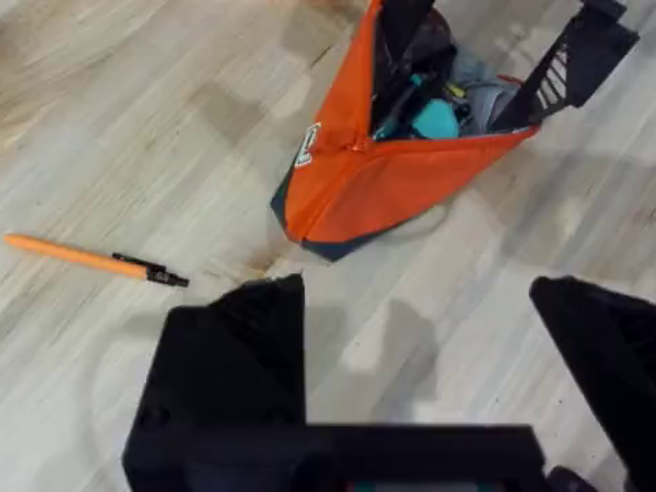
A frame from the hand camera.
* **depth at the bag near (379, 178):** 36 cm
* **depth of point (156, 279):** 39 cm
* **depth of point (638, 29):** 52 cm
* **range the bag near (379, 178) to point (638, 29):** 37 cm
* **camera range to point (74, 373):** 37 cm
* **distance from camera to point (503, 41):** 50 cm
* **point (422, 223) ↔ point (156, 279) distance:** 23 cm
